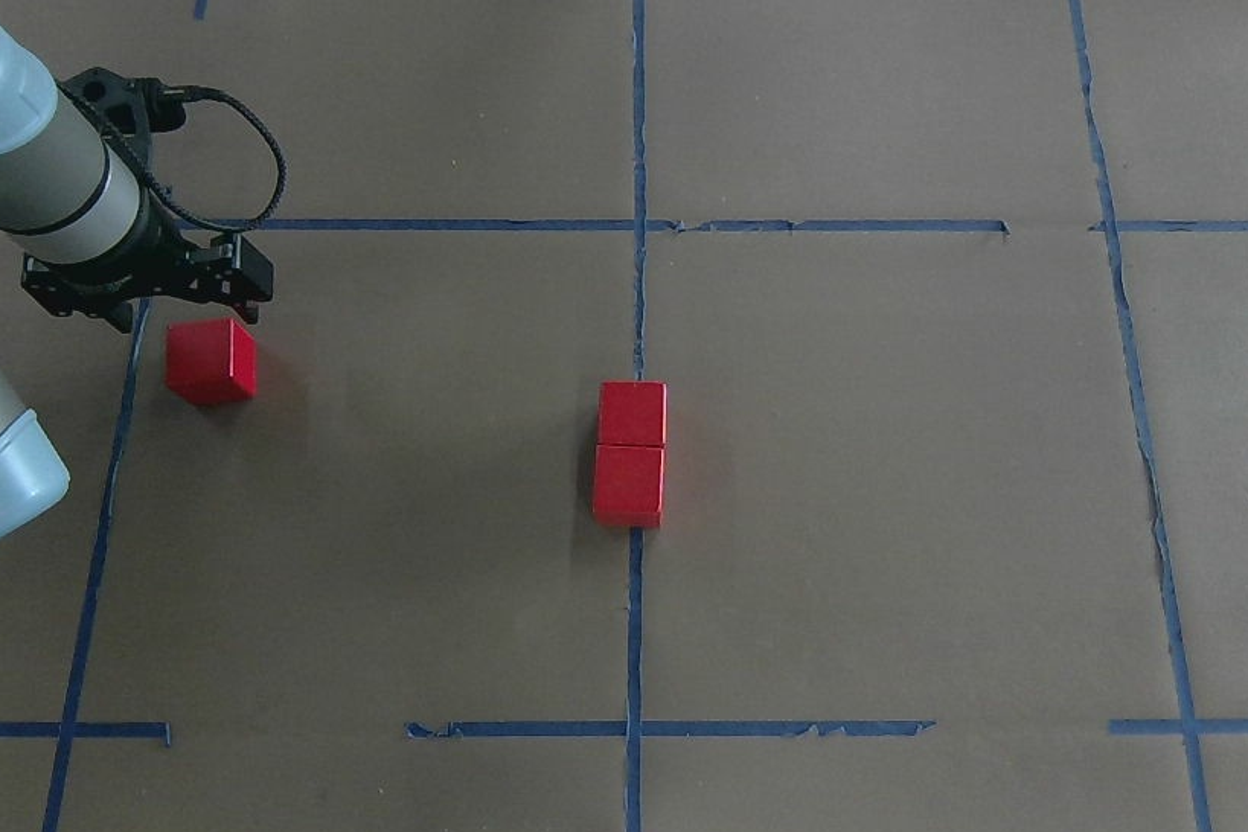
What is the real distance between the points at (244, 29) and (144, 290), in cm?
38.9
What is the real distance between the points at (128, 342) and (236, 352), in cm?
11.3
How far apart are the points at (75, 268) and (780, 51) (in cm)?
60.7
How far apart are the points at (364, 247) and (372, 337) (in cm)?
8.2
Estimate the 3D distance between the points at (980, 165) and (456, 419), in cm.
49.6
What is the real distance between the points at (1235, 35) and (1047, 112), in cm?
20.2
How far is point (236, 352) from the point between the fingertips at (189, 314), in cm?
4.4
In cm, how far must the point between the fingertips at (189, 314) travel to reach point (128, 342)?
10.0
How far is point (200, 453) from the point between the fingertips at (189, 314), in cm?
11.1
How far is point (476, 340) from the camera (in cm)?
86.0
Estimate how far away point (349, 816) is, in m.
0.734
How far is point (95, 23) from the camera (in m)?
0.970
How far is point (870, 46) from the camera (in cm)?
96.7
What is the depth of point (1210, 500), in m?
0.819
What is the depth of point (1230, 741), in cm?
75.9
